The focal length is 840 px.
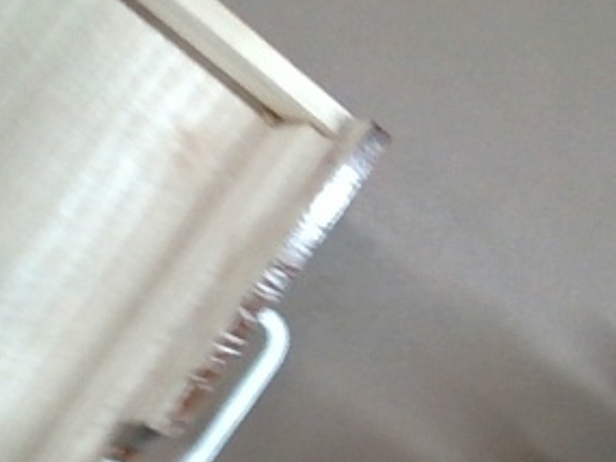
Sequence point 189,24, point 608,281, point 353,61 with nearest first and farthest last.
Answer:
point 189,24
point 353,61
point 608,281

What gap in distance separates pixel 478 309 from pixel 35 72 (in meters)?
0.319

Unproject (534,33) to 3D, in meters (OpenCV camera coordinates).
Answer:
(0.137, -0.119, 0.534)

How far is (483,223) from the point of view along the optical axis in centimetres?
54.1

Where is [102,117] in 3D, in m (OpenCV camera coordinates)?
(-0.089, -0.048, 0.364)

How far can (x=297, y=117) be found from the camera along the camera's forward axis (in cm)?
35.3

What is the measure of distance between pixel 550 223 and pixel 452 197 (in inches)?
2.83

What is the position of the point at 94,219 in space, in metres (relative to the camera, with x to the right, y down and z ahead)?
(-0.095, -0.005, 0.369)

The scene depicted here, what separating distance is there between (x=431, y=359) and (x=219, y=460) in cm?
15.1

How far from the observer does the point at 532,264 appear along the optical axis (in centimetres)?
55.5

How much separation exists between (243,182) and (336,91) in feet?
0.511

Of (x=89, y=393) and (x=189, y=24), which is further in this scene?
(x=89, y=393)

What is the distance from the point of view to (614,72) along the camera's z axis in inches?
21.80

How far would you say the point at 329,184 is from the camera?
0.313 metres

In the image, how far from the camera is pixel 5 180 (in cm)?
35.9

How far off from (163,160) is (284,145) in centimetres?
5.6

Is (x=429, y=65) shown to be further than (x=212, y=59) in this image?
Yes

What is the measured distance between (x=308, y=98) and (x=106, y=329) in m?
0.137

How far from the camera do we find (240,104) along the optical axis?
37.7 cm

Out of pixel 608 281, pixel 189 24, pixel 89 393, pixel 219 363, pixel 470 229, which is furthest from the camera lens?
pixel 608 281

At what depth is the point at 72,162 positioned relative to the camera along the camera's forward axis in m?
0.364

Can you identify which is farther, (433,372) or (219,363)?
(433,372)

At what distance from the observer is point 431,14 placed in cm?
51.3
